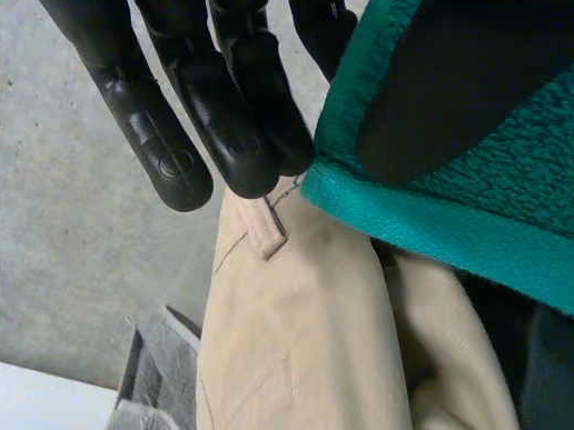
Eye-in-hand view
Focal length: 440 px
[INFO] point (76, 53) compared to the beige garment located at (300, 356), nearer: the beige garment located at (300, 356)
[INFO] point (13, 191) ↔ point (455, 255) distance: 541 mm
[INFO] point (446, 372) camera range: 115 mm
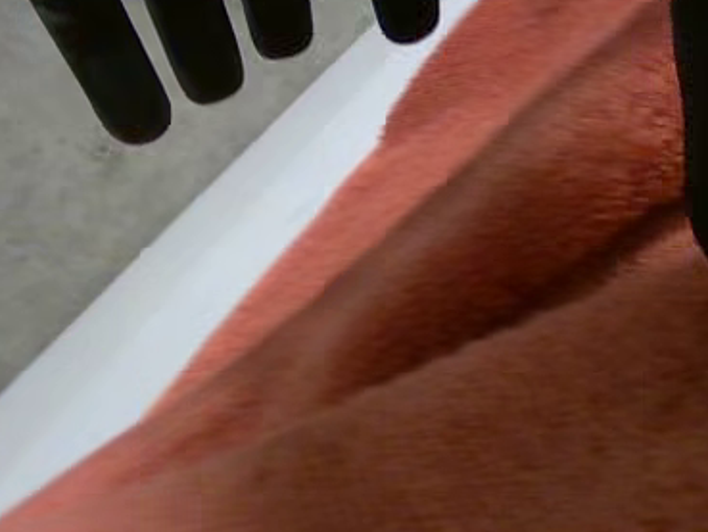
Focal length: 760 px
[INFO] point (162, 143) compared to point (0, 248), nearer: point (0, 248)
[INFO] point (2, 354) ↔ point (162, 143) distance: 204 mm
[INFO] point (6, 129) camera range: 539 mm
